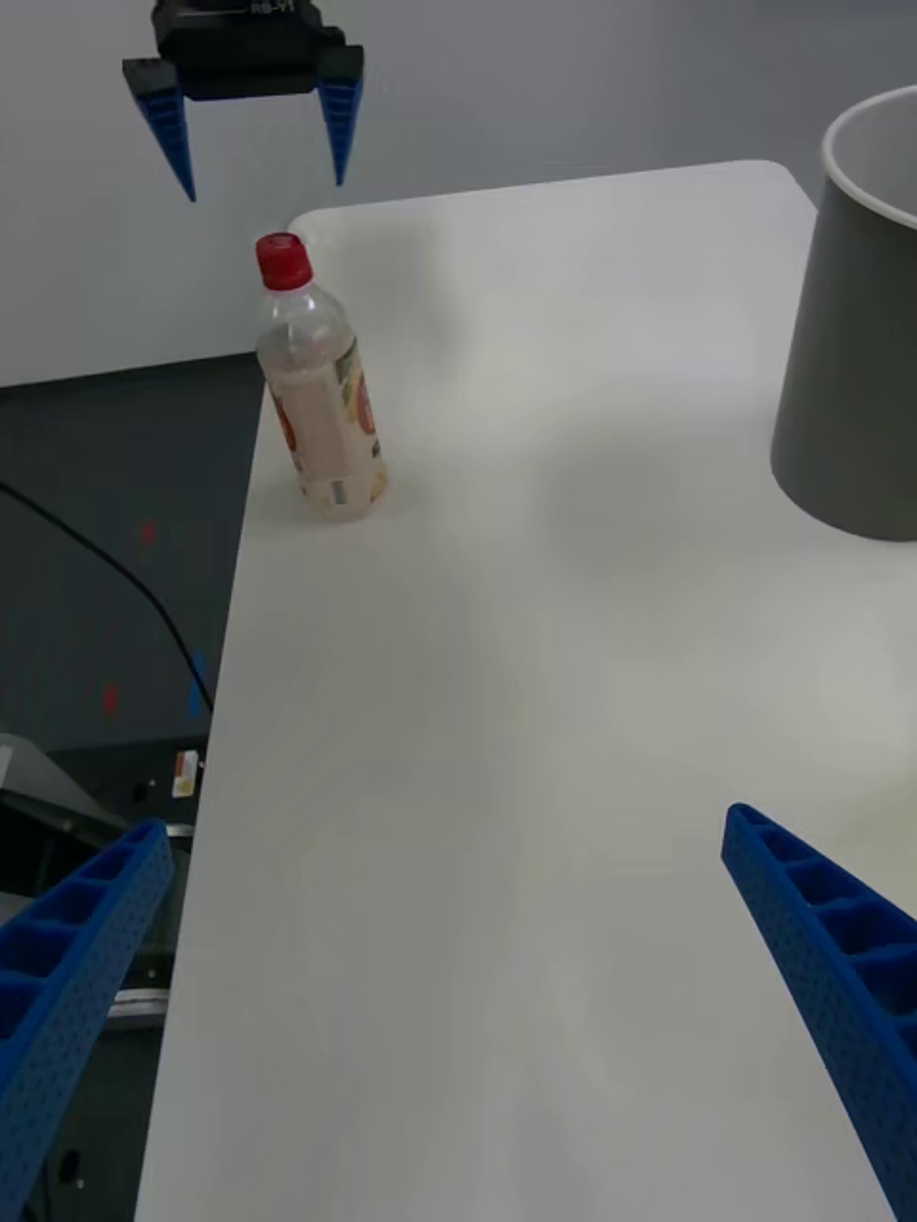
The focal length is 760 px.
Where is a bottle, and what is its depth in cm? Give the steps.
Location: (306, 350)
Endpoints: (269, 390), (360, 360)
Apparent size = √((360 - 269)² + (390 - 360)²) = 96 px
Physical size ≈ 5.9 cm
Distance = focal length × physical size / apparent size = 760 × 5.9 / 96 = 46.7 cm
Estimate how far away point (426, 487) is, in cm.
56.3
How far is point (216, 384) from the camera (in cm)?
196.9
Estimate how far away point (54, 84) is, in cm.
144.9
